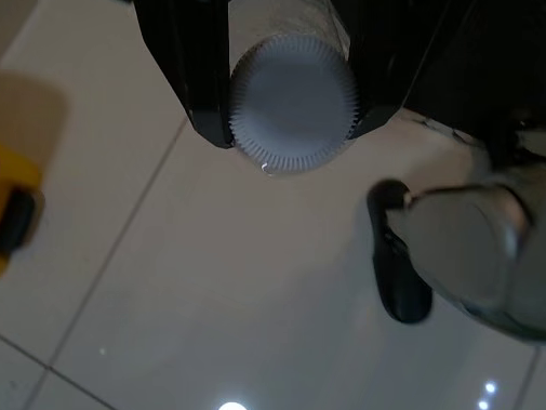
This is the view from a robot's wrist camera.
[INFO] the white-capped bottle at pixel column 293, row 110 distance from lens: 8.8 cm
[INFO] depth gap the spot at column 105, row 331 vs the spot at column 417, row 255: 24.6 cm
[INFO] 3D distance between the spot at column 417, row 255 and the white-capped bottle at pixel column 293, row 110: 30.2 cm
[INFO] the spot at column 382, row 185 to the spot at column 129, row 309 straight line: 40.2 cm
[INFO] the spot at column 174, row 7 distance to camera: 6.5 cm
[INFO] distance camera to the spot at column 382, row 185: 60.3 cm
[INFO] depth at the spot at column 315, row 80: 8.6 cm
